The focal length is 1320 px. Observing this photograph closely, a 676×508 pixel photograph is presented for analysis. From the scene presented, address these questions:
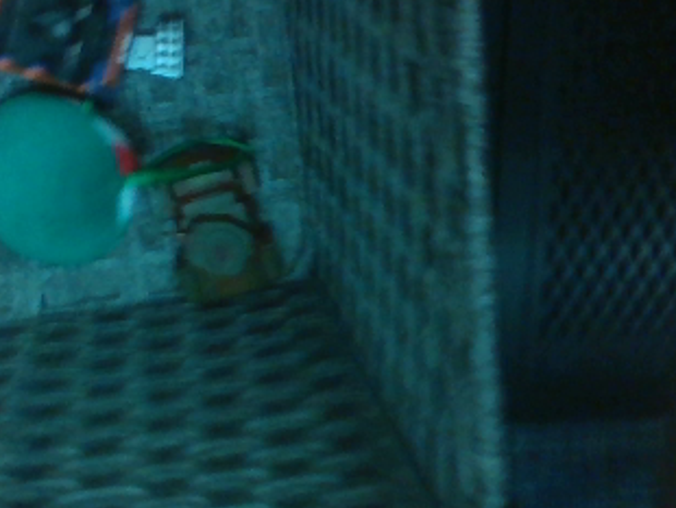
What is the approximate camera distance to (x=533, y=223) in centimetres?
77.6

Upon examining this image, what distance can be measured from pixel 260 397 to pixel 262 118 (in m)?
0.095

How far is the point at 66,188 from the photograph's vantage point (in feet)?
1.285

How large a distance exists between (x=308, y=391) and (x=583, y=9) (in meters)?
0.436

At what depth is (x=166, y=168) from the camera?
1.309ft

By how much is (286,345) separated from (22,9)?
0.400 ft

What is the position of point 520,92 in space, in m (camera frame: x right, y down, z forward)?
(0.099, -0.089, 0.747)

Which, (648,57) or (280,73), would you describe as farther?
(648,57)

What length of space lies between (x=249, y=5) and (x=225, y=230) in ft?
0.226

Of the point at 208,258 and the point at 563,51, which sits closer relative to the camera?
the point at 208,258

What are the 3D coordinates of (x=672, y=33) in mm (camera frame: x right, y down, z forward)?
(180, -119, 747)

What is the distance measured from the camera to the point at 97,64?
0.380m

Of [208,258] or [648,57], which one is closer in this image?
[208,258]

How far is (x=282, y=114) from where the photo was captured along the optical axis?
407 millimetres

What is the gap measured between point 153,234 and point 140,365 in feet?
0.172

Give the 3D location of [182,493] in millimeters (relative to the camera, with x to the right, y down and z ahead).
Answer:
(-38, 59, 319)

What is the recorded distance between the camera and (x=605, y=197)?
2.545 feet

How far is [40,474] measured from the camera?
1.096ft

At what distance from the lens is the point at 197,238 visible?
41.1cm

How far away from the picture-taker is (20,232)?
395mm

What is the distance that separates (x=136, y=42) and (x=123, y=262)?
72 mm
